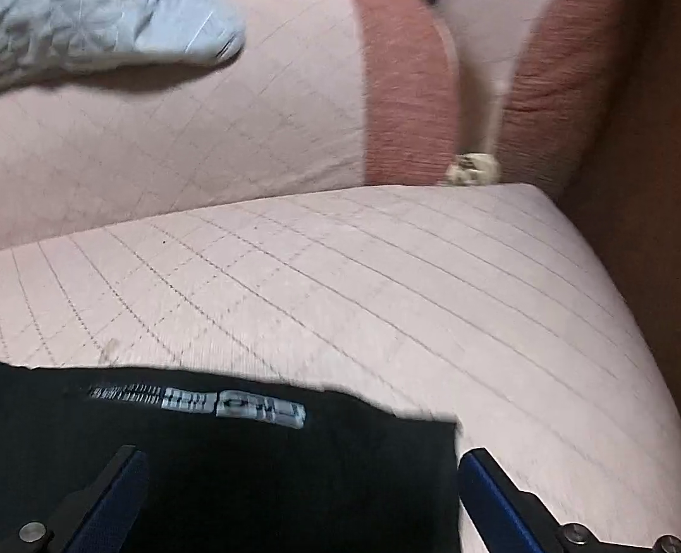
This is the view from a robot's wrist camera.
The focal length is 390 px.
please estimate depth for the surface at (341,293)

approx. 10.0 in

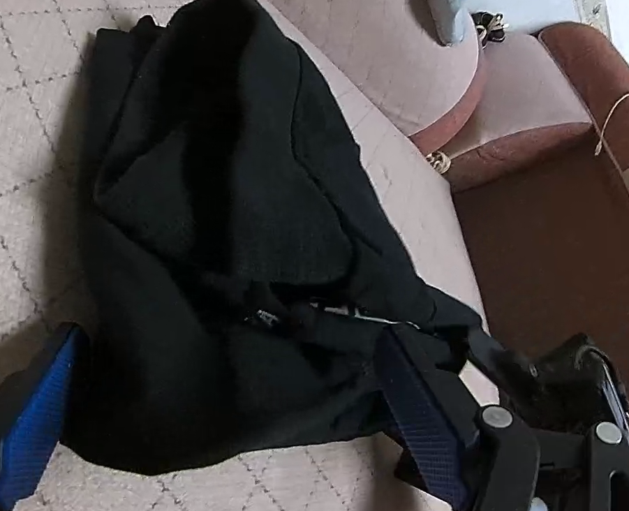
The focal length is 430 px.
please estimate depth for the surface at (109,81)

approx. 5.5 in

